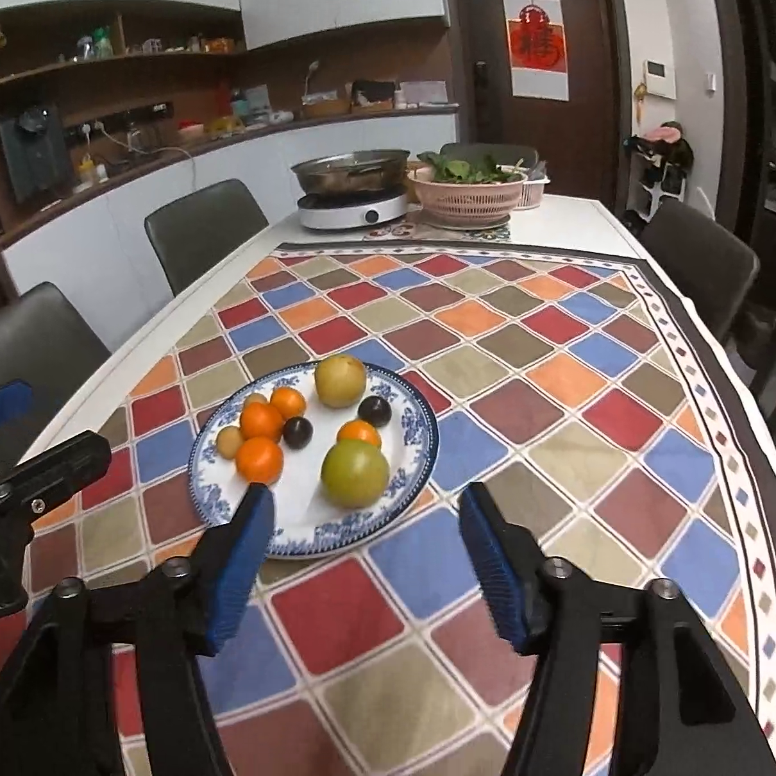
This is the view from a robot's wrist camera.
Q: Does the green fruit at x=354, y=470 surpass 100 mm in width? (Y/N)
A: N.
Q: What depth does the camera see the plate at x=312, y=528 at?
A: 269 mm.
